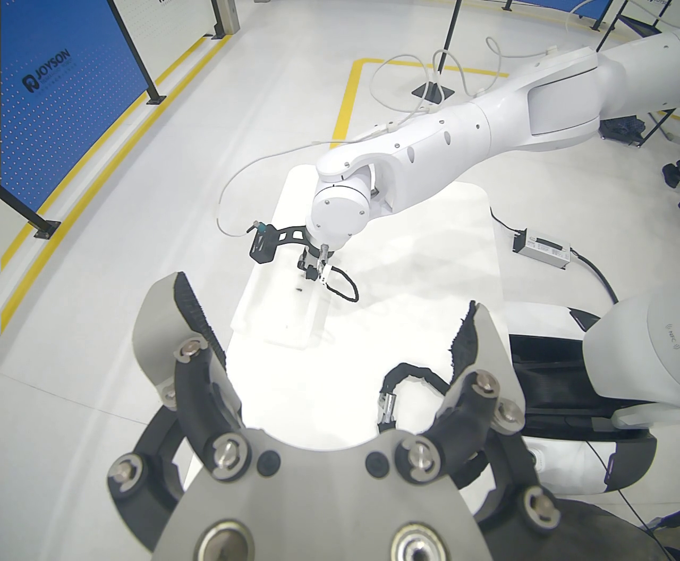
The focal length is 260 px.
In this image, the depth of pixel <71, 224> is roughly 154.6 cm.
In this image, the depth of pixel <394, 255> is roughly 64.2 cm.
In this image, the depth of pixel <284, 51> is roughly 260.7 cm.
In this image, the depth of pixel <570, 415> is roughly 72.3 cm.
